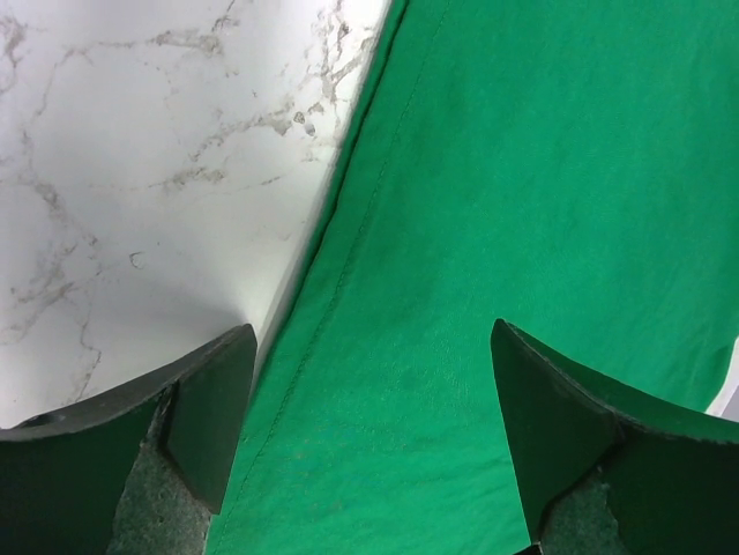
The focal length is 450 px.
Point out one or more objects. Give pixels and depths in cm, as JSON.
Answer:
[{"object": "stitched hem", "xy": [346, 266], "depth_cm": 16.5}]

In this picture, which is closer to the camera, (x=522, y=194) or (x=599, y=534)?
(x=599, y=534)

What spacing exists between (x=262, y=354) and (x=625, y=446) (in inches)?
4.70

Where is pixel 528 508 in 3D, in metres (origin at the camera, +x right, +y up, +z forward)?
(0.039, -0.058, 0.114)

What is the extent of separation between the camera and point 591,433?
7.9 cm

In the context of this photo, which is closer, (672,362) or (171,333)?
(171,333)

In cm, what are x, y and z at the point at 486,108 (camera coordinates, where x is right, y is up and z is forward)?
(4.3, 6.7, 17.6)

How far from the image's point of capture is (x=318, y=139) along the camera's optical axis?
14.1 cm

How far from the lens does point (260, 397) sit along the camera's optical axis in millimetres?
163

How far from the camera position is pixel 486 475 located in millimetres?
290

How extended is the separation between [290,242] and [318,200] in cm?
1.6

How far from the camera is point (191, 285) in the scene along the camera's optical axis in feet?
0.442

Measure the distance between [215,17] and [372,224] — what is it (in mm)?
79

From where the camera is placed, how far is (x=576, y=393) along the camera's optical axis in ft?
0.287

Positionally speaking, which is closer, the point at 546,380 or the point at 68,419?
the point at 68,419

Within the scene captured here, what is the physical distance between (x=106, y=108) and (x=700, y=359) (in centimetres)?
53.6

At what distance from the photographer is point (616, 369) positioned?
1.150 ft

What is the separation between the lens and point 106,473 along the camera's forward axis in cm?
6.8
